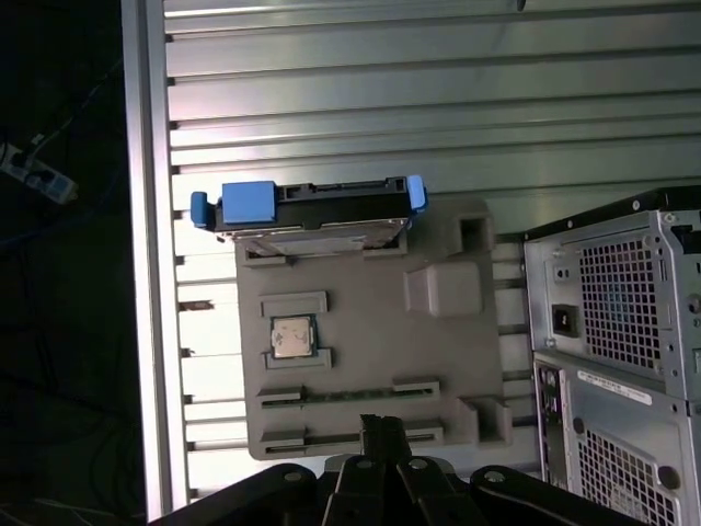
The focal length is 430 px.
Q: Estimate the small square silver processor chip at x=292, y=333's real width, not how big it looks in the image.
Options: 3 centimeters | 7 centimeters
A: 3 centimeters
